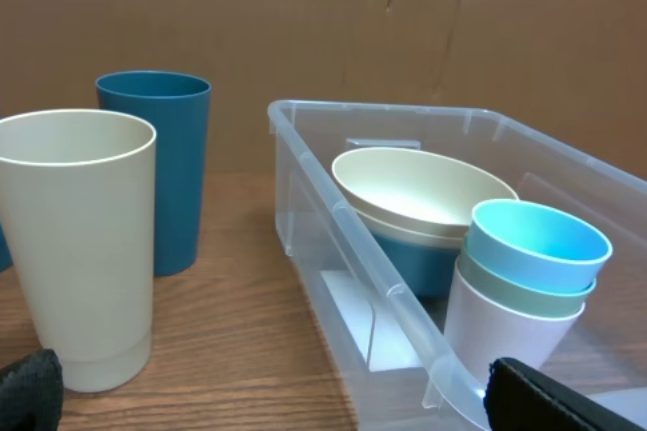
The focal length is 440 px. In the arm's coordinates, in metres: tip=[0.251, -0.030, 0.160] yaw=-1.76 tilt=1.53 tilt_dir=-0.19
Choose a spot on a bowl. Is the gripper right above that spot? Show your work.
Bowl: pixel (540, 231)
Where the gripper would land: below the picture
Offset right in the picture ≈ 0.182 m
Offset up in the picture ≈ 0.181 m
Picture right, in the arm's axes = (cos(yaw), sin(yaw)) = (cos(-1.76), sin(-1.76)) = (-0.188, -0.982)
Picture up, in the arm's axes = (-sin(yaw), cos(yaw)) = (0.982, -0.188)
Move = offset right · picture right + offset up · picture up = 0.182 · (-0.188, -0.982) + 0.181 · (0.982, -0.188) = (0.144, -0.213) m
New position = tip + move = (0.251, -0.030) + (0.144, -0.213) = (0.395, -0.243) m
Distance to move = √(0.144² + (-0.213)²) = 0.257 m
Lined up (within 0.02 m)? 0.257 ≥ 0.02, so no
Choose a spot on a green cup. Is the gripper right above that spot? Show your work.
Green cup: pixel (544, 304)
Where the gripper would land: below the picture
Offset right in the picture ≈ 0.160 m
Offset up in the picture ≈ 0.123 m
Picture right, in the arm's axes = (cos(yaw), sin(yaw)) = (cos(-1.76), sin(-1.76)) = (-0.188, -0.982)
Picture up, in the arm's axes = (-sin(yaw), cos(yaw)) = (0.982, -0.188)
Move = offset right · picture right + offset up · picture up = 0.160 · (-0.188, -0.982) + 0.123 · (0.982, -0.188) = (0.091, -0.180) m
New position = tip + move = (0.251, -0.030) + (0.091, -0.180) = (0.342, -0.210) m
Distance to move = √(0.091² + (-0.180)²) = 0.202 m
Lined up (within 0.02 m)? 0.202 ≥ 0.02, so no
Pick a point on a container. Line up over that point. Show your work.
Container: pixel (624, 358)
Where the gripper would land: below the picture
Offset right in the picture ≈ 0.306 m
Offset up in the picture ≈ 0.189 m
Picture right, in the arm's axes = (cos(yaw), sin(yaw)) = (cos(-1.76), sin(-1.76)) = (-0.188, -0.982)
Picture up, in the arm's axes = (-sin(yaw), cos(yaw)) = (0.982, -0.188)
Move = offset right · picture right + offset up · picture up = 0.306 · (-0.188, -0.982) + 0.189 · (0.982, -0.188) = (0.128, -0.336) m
New position = tip + move = (0.251, -0.030) + (0.128, -0.336) = (0.379, -0.366) m
Distance to move = √(0.128² + (-0.336)²) = 0.360 m
Lined up before moving (within 0.02 m)? 0.360 ≥ 0.02, so no
